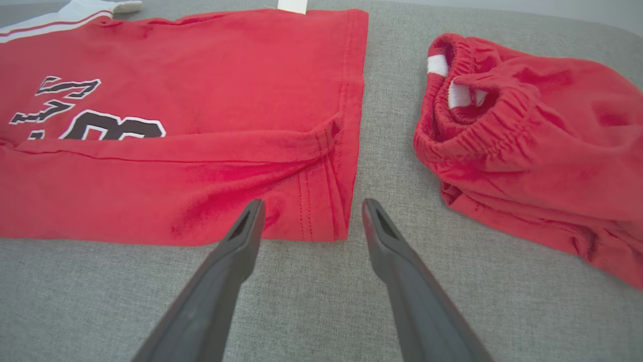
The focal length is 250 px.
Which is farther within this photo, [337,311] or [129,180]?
[129,180]

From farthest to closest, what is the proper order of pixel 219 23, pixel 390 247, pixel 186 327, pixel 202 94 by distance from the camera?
pixel 219 23, pixel 202 94, pixel 390 247, pixel 186 327

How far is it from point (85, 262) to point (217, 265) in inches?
5.74

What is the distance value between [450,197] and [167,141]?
0.585ft

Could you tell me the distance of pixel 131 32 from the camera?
230 millimetres

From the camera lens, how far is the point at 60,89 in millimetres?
200

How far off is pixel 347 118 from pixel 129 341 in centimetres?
19.2

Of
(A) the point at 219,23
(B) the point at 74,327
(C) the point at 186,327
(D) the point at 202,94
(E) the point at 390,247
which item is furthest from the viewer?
(A) the point at 219,23

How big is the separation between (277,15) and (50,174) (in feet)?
0.695

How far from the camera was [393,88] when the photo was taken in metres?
0.194

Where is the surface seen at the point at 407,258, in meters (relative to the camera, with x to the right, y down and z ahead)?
(0.026, 0.024, 0.074)

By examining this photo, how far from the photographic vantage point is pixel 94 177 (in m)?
0.160

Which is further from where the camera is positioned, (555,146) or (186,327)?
(555,146)

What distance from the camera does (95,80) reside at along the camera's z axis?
8.04 inches

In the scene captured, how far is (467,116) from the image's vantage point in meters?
0.148

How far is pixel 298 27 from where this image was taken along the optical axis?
21.0 centimetres

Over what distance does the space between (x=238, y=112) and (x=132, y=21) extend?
17.0 cm

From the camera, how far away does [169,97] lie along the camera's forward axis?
192 millimetres

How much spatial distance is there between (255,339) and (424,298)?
0.110 m

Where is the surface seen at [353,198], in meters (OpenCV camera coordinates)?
(0.020, 0.012, 0.157)

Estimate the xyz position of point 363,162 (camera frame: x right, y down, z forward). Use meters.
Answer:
(0.029, -0.012, 0.167)

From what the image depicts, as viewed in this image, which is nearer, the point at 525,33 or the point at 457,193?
the point at 457,193

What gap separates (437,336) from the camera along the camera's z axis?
2.19 inches
